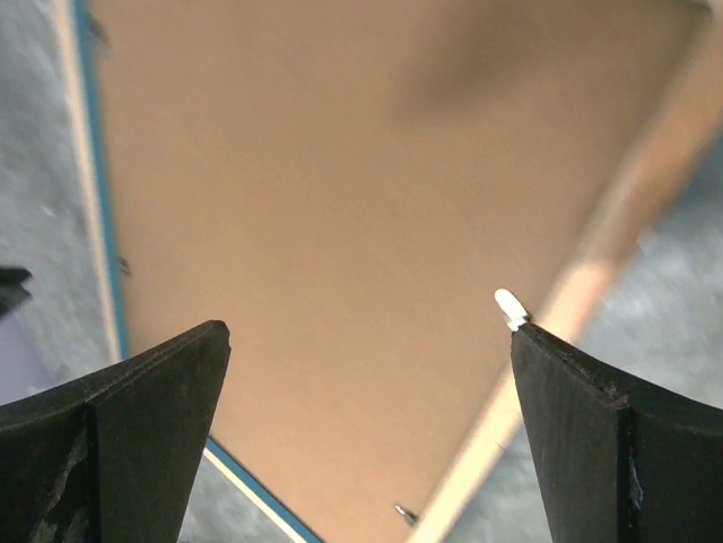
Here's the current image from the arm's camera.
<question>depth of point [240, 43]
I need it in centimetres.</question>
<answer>24.2 centimetres</answer>
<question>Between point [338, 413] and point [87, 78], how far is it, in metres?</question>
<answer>0.283 metres</answer>
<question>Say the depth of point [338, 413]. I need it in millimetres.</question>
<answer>321 millimetres</answer>
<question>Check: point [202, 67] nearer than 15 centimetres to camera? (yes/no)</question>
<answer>no</answer>
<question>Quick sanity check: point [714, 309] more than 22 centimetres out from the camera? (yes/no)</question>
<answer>no</answer>
